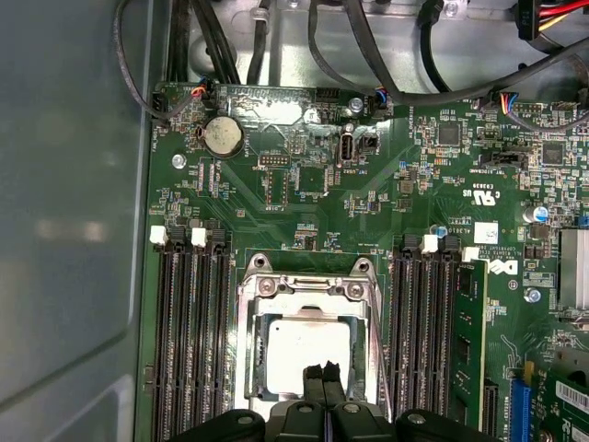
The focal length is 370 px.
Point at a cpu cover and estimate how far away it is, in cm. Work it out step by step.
Location: (308, 293)
Edge pixels: (236, 335), (375, 338)
Size in pixels = √((375 − 236)² + (338 − 335)²) = 139 px
Actual size ≈ 7.4 cm
Distance from the camera = focal length × actual size / size in pixels = 370 × 7.4 / 139 = 19.7 cm
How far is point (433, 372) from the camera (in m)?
0.19
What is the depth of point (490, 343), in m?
0.20
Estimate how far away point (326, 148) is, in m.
0.20
